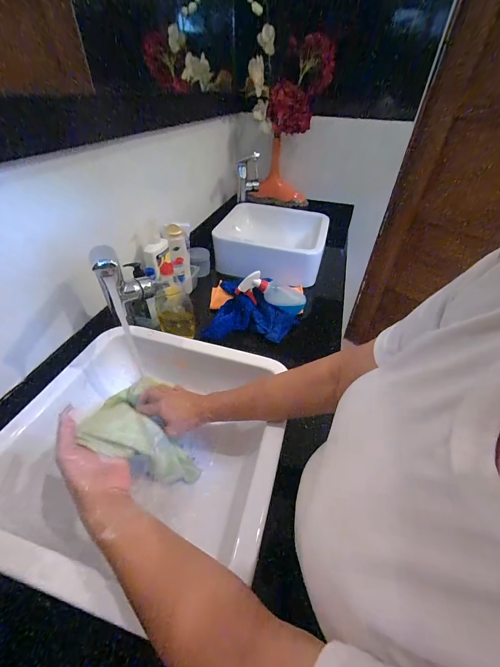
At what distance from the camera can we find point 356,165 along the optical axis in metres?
1.266

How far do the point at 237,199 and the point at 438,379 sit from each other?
50.00 inches

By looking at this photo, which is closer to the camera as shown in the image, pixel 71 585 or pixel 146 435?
pixel 71 585

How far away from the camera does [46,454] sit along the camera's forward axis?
0.447 meters

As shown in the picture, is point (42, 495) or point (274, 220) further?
point (274, 220)

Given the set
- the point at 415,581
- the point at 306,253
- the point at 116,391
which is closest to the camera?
the point at 415,581

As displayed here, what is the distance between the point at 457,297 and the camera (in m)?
0.240

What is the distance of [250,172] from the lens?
1.163 m

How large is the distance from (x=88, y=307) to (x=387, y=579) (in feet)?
2.187

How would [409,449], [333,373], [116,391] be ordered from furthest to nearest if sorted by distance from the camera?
1. [116,391]
2. [333,373]
3. [409,449]

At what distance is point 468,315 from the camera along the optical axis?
0.216 m

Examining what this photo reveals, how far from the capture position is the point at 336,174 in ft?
4.228

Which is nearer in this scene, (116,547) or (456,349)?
(456,349)

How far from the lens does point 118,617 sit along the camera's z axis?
0.267 meters

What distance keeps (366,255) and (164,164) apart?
3.615ft

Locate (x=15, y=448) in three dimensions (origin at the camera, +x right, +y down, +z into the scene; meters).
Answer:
(-0.345, 0.169, 0.411)

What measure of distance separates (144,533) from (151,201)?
1300 mm

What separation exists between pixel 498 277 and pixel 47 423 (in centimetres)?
59.7

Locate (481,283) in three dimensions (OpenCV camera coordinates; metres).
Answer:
(0.185, -0.040, 0.223)

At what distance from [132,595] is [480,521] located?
0.292 m

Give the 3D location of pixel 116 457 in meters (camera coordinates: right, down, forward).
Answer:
(-0.182, 0.170, 0.380)

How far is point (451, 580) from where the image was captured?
13.2 cm

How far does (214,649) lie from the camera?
0.223 m
